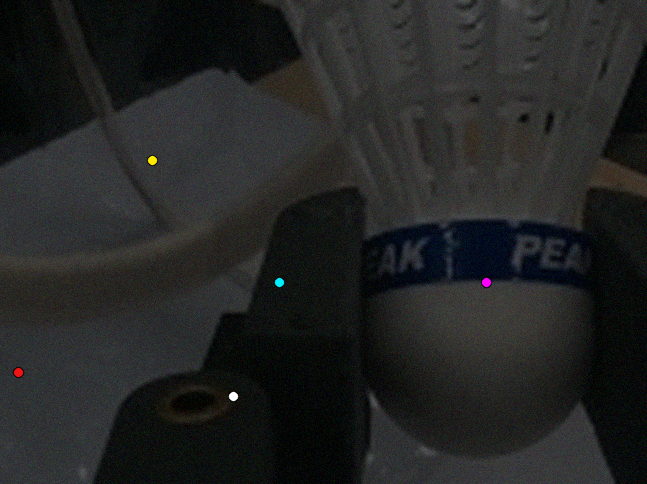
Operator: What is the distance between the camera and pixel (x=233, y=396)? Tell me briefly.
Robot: Pixel (x=233, y=396) lies at roughly 7.4 centimeters from the camera.
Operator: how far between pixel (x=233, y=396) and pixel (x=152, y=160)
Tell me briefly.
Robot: The actual distance between pixel (x=233, y=396) and pixel (x=152, y=160) is close to 43.9 centimeters.
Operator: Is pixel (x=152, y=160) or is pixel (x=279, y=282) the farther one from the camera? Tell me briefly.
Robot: Between pixel (x=152, y=160) and pixel (x=279, y=282), the more distant from the lens is pixel (x=152, y=160).
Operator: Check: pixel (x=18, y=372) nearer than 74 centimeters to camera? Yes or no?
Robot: yes
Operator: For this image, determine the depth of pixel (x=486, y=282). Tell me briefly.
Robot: Looking through the camera, pixel (x=486, y=282) is about 9.3 centimeters away.
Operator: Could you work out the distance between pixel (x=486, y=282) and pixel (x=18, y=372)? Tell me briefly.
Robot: Pixel (x=486, y=282) and pixel (x=18, y=372) sit about 32.9 centimeters from each other.
